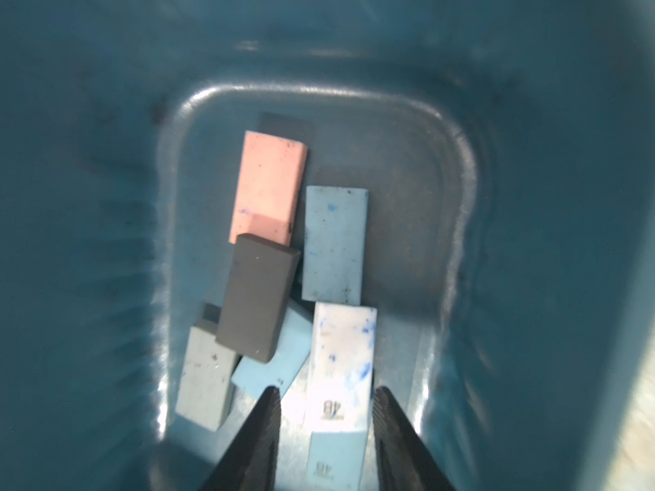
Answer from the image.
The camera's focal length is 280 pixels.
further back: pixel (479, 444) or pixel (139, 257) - Pixel (139, 257).
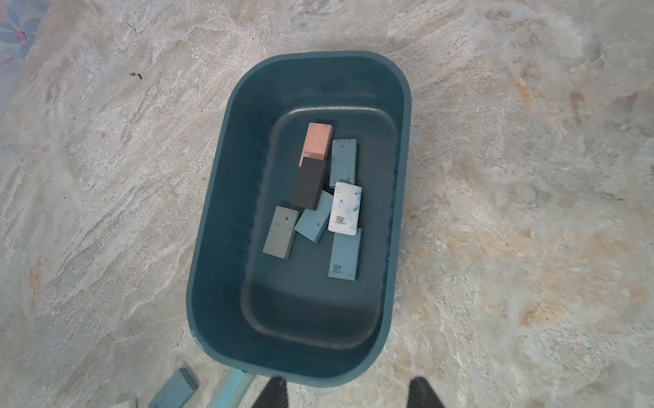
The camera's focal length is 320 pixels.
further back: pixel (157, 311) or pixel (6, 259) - Pixel (6, 259).
